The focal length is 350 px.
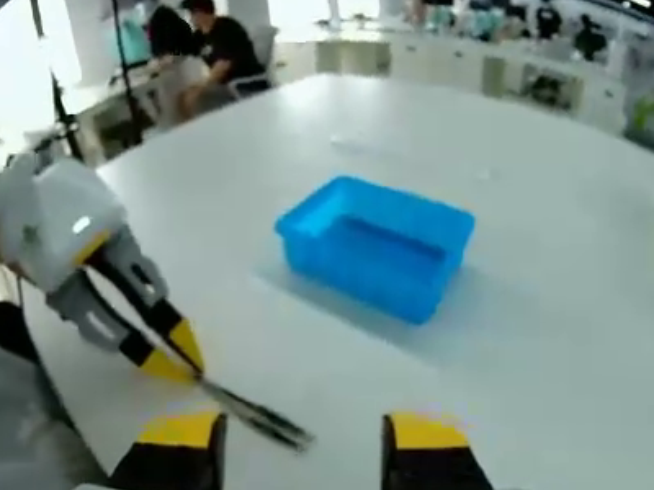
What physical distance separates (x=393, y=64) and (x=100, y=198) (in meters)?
2.803

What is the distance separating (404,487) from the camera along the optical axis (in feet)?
0.203

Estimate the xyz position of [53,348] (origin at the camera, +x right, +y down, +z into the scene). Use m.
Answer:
(-0.292, 0.114, 0.273)

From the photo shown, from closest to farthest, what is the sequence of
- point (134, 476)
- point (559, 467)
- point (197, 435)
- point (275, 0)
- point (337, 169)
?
point (134, 476)
point (197, 435)
point (559, 467)
point (337, 169)
point (275, 0)

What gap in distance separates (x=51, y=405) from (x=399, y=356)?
332 millimetres

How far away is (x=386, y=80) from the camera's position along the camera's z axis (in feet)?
3.462

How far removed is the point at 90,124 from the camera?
2112 millimetres

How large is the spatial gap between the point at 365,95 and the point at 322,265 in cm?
72.8

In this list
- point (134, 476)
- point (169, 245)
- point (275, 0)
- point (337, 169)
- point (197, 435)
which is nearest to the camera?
point (134, 476)

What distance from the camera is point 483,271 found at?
13.41 inches

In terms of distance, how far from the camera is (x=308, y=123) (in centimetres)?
72.9

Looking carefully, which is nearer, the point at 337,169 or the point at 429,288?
the point at 429,288

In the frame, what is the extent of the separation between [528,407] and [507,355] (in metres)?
0.053

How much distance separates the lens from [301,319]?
1.011 feet

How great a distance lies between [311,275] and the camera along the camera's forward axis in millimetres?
347

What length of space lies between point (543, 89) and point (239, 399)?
4955mm

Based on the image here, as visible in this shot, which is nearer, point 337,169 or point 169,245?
point 169,245

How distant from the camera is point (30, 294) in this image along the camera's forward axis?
13.35 inches

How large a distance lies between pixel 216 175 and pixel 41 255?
1.425ft

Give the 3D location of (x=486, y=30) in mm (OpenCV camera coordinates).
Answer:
(2423, -3153, 4006)

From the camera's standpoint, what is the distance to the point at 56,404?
0.236m

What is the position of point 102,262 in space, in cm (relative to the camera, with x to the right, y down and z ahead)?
(-15.9, 1.3, 20.8)

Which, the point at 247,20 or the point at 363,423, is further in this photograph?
the point at 247,20
